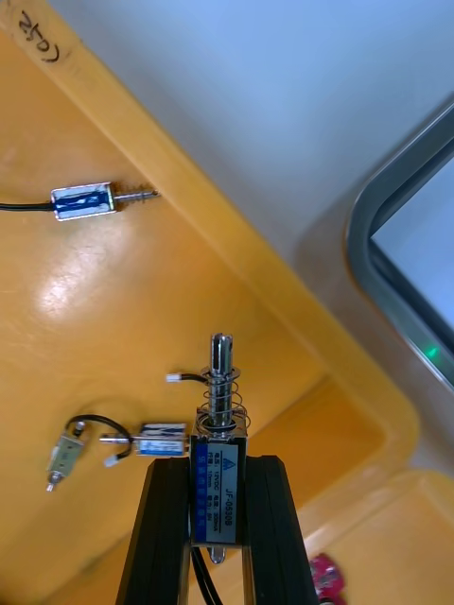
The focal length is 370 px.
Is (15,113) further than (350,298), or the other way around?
(350,298)

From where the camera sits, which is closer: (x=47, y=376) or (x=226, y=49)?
(x=226, y=49)

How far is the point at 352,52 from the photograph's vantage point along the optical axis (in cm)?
18.4

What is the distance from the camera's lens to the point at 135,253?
0.678 ft

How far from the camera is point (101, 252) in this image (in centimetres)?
20.6

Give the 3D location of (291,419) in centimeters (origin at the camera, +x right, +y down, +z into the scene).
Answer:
(4.5, 7.7, 22.8)

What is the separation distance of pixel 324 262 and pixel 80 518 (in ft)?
0.79

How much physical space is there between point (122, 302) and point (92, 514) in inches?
6.24

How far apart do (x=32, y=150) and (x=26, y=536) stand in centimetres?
25.9

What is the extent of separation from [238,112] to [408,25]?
0.09 metres

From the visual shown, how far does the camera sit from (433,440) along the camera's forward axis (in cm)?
24.8

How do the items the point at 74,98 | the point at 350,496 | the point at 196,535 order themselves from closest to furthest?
1. the point at 196,535
2. the point at 74,98
3. the point at 350,496

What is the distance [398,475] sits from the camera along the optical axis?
0.17 meters

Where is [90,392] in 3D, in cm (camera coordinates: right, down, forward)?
(-7.9, 6.2, 23.0)

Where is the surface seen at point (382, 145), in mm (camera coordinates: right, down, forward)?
(87, -79, 196)

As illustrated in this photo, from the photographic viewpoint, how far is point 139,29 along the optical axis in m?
0.18

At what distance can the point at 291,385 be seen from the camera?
0.760 ft

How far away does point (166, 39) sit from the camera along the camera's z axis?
0.18 meters

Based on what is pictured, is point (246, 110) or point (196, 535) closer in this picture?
point (196, 535)

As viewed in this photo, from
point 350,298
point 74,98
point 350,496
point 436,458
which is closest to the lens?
point 74,98

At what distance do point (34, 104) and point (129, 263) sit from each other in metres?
0.09

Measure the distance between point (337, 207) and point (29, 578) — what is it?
0.34m

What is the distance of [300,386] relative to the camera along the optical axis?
0.23 metres
